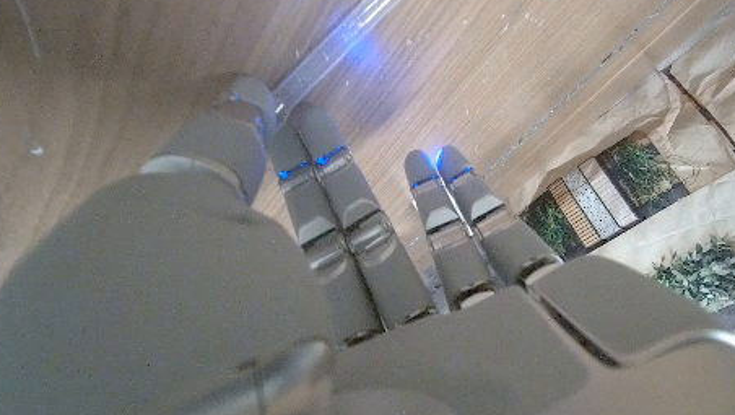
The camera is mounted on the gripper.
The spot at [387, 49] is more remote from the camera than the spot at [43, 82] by 5.9 cm.
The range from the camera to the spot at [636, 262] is 53.7 cm.
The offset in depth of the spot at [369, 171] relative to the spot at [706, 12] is -19.8 cm.
